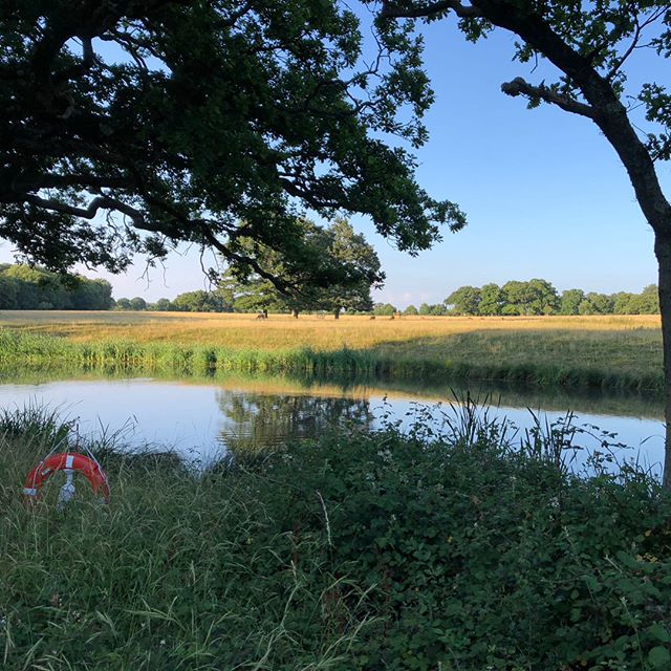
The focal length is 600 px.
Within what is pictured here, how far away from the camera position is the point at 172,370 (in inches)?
1097

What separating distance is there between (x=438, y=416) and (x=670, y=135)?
24.6ft

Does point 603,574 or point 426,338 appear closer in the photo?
point 603,574

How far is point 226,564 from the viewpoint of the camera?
382cm

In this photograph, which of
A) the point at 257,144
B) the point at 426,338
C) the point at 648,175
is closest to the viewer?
the point at 648,175

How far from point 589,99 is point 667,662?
424 centimetres

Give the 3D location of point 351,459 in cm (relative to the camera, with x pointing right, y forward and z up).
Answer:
(13, 472, -98)

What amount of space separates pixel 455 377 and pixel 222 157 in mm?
20033

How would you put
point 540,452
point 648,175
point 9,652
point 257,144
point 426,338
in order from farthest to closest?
point 426,338 > point 257,144 > point 540,452 > point 648,175 > point 9,652

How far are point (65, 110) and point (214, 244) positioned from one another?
10.7 ft

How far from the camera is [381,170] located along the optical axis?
8.84 meters

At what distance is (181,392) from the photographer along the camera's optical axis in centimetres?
2030

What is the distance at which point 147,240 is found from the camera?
12.5 metres

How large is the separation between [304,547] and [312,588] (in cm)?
31

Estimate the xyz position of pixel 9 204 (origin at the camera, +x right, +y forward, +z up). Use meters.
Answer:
(-5.96, 10.95, 2.39)

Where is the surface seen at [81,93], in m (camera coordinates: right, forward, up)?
(-3.58, 8.42, 3.41)

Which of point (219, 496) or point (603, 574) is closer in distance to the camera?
point (603, 574)

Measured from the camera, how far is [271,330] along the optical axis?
3966 cm

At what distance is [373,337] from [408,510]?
33.0m

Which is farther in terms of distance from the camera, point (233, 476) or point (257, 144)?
point (257, 144)

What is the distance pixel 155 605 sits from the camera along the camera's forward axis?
338cm

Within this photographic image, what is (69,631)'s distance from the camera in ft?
9.58

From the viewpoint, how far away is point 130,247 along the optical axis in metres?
12.8
